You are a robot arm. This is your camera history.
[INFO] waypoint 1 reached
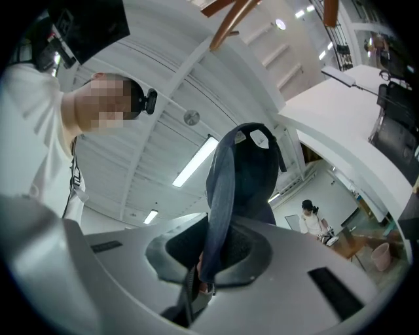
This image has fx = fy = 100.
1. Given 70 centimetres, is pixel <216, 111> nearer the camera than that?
nope
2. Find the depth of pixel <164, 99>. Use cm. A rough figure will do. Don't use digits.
one hundred fifteen centimetres
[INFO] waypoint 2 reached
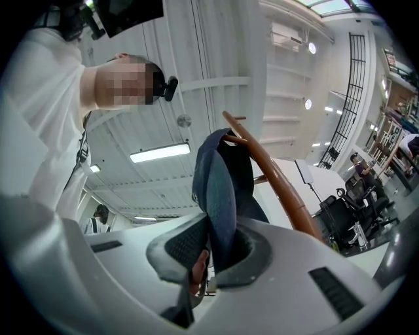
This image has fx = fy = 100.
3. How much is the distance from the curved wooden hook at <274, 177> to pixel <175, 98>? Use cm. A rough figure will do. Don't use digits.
one hundred seventy-eight centimetres
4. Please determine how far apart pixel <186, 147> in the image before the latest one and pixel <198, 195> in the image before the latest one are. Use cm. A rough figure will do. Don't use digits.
one hundred sixty-two centimetres
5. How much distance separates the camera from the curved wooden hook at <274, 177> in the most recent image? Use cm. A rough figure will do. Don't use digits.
seventeen centimetres
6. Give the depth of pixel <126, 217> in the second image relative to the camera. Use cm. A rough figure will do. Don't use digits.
four hundred twenty-seven centimetres
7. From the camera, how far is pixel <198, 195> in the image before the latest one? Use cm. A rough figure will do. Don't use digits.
two hundred eighty-five centimetres
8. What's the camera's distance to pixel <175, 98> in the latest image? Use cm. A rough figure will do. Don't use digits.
one hundred thirty-nine centimetres
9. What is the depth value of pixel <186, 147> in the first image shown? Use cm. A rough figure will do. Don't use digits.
one hundred eighty-two centimetres
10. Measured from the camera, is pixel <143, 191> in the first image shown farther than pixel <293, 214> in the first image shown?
nope
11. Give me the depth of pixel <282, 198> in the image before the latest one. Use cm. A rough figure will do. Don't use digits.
three hundred seventy-four centimetres
